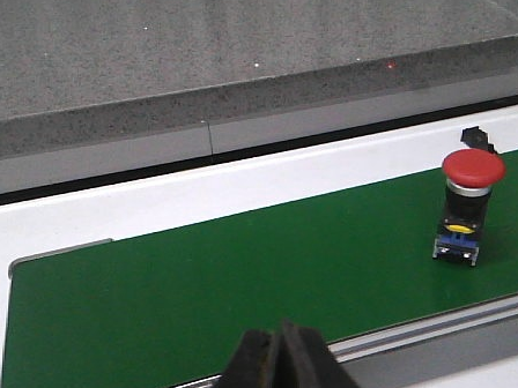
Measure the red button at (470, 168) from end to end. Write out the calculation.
True size ≈ 3.7 cm
Endpoints: (442, 168), (504, 168)
Size in pixels = 504 − 442 = 62 px
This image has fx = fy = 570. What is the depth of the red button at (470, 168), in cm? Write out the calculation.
Distance from the camera = focal length × true size ÷ size in pixels = 570 × 3.7 ÷ 62 = 34.0 cm
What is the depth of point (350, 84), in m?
0.62
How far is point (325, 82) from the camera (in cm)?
60.7
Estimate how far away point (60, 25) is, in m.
0.73
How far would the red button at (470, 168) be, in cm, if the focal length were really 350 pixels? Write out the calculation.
Distance from the camera = focal length × true size ÷ size in pixels = 350 × 3.7 ÷ 62 = 20.9 cm
